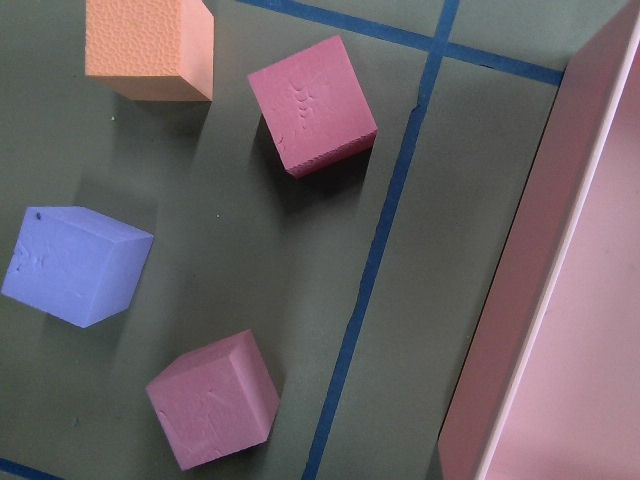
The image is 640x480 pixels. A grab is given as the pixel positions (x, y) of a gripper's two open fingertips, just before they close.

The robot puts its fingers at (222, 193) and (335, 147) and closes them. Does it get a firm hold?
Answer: No

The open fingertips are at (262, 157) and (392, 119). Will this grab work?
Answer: Yes

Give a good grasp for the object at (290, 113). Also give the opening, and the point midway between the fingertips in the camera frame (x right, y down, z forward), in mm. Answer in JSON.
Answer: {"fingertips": [[260, 139], [375, 89]], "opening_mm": 82, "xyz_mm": [-3, -81, 303]}

